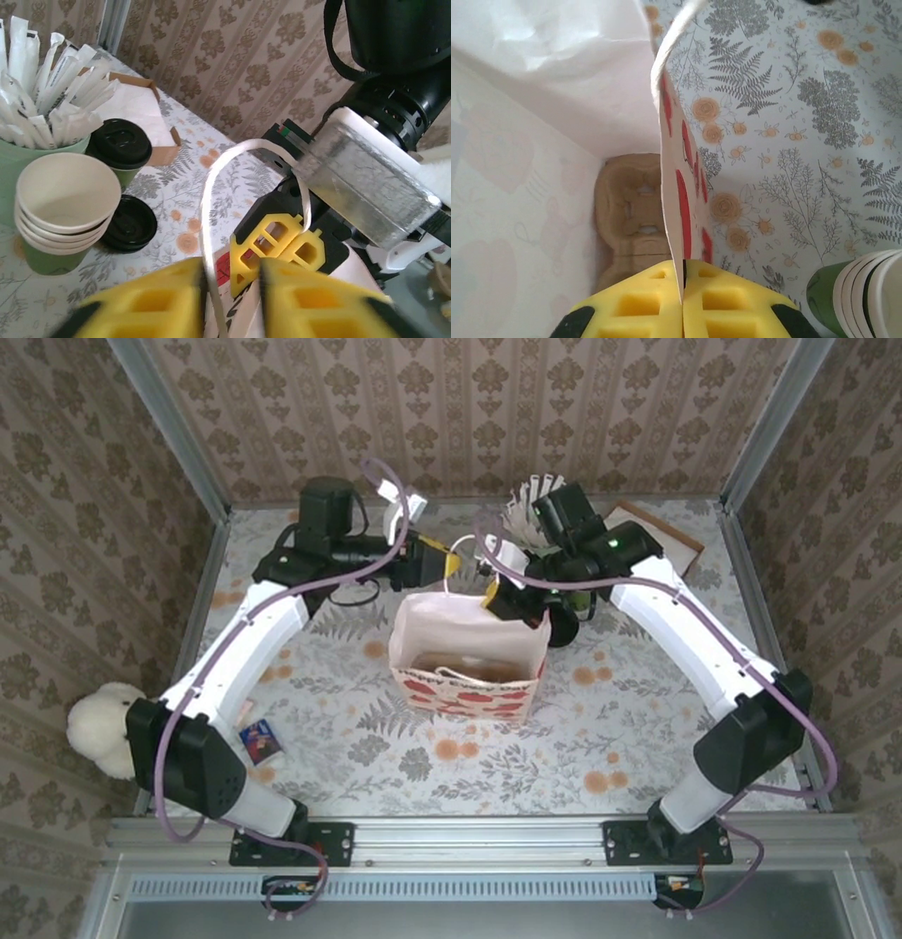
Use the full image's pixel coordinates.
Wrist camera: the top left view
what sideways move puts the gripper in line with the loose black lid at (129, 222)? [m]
From here, 0.154 m left.
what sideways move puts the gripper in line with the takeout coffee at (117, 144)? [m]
From here, 0.154 m left.
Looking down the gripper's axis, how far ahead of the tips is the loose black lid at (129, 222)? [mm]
Approx. 275 mm.
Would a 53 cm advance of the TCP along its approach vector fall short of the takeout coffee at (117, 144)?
Nope
